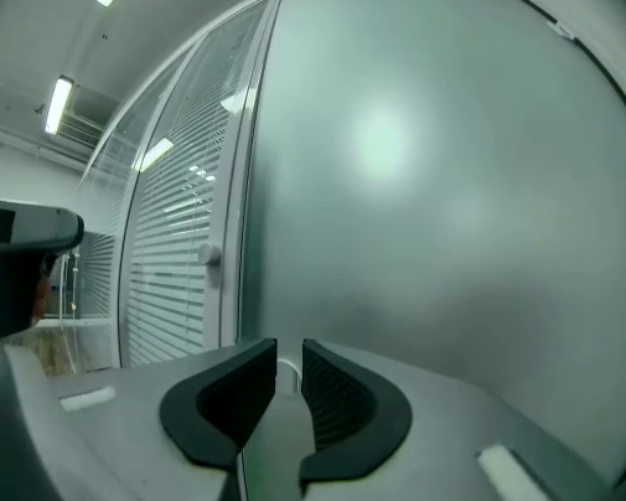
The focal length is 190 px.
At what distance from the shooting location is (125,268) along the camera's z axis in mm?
367

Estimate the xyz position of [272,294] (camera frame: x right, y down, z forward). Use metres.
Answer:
(-0.049, 0.054, 0.220)

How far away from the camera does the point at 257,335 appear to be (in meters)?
0.217

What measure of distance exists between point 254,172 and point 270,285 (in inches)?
6.29

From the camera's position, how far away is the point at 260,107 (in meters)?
0.265

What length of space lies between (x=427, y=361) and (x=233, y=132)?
1.338ft

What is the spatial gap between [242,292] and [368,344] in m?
0.167

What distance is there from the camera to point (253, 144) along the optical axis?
0.258 meters

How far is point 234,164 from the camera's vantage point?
0.258 m

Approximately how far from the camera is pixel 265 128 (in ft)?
0.832

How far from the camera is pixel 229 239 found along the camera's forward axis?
0.793 feet

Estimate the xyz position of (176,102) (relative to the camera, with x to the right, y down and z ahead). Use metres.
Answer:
(-0.425, -0.483, 0.417)

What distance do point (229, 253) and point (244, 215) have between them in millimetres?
57

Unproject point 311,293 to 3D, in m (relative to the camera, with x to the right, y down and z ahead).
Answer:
(-0.001, 0.047, 0.205)

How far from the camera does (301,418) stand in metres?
0.189

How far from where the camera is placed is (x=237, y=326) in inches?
9.07
